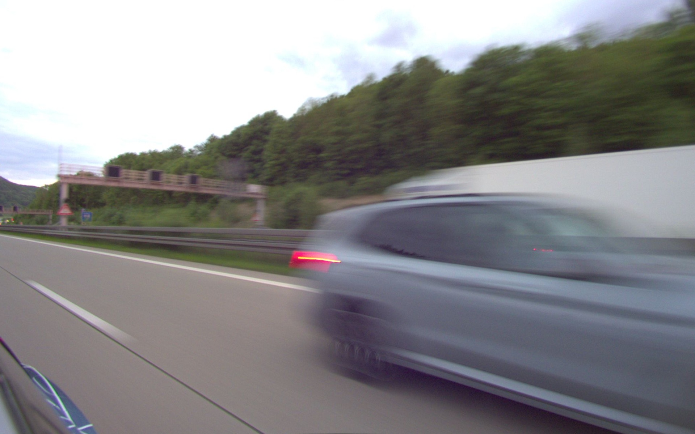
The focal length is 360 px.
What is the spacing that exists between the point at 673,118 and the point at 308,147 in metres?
48.6

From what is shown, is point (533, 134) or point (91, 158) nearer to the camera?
point (91, 158)

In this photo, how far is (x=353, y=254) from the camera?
3914 millimetres

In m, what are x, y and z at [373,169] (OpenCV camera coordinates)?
(4.91, -7.17, 57.36)

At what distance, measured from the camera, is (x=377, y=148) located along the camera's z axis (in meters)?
58.6

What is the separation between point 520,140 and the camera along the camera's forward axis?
4226 centimetres

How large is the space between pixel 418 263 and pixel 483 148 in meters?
46.1

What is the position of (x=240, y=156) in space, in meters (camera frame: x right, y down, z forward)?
(-22.40, -12.80, 79.77)

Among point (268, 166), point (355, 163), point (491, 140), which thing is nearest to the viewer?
point (491, 140)

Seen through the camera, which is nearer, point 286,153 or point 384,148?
point 384,148

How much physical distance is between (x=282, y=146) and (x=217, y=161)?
1776 cm

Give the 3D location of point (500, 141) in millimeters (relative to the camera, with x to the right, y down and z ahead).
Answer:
(19579, -8878, 44591)

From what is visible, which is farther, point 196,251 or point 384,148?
point 384,148

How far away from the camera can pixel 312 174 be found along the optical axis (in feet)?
212

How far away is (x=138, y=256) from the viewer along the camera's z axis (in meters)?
16.0

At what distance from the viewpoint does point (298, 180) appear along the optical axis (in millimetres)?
66700

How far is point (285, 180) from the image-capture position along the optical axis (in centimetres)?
6826

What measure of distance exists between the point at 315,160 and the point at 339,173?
6925mm

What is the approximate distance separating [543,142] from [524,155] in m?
3.31

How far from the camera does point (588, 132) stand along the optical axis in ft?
122

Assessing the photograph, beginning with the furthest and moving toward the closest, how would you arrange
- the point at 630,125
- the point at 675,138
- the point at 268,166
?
the point at 268,166
the point at 630,125
the point at 675,138

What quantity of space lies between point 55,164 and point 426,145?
46236 mm

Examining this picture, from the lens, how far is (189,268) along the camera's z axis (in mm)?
11704
